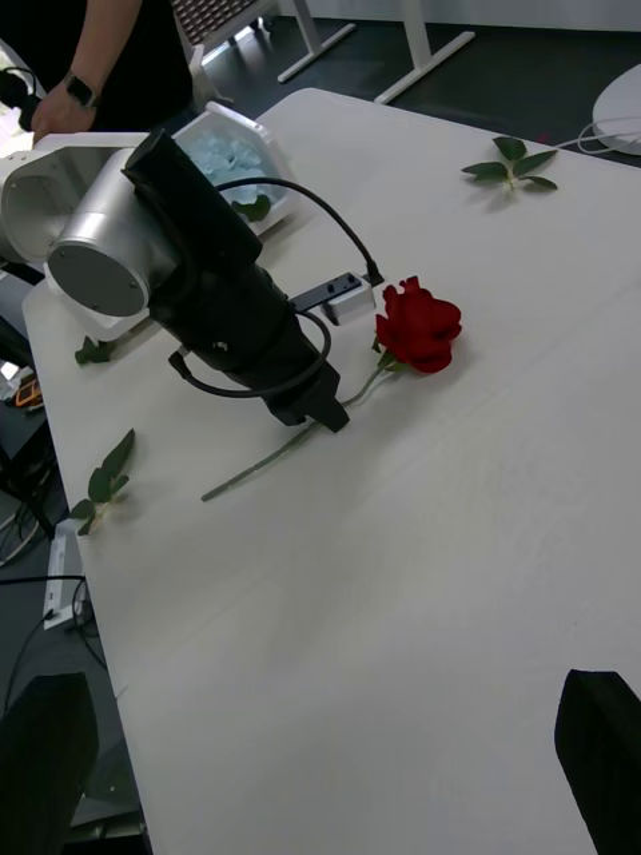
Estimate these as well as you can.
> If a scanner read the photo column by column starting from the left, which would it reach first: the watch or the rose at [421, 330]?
the watch
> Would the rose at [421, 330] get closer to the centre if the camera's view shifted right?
yes
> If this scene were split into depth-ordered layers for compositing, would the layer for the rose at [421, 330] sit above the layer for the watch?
yes
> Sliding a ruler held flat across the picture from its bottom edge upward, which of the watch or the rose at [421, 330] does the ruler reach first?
the rose
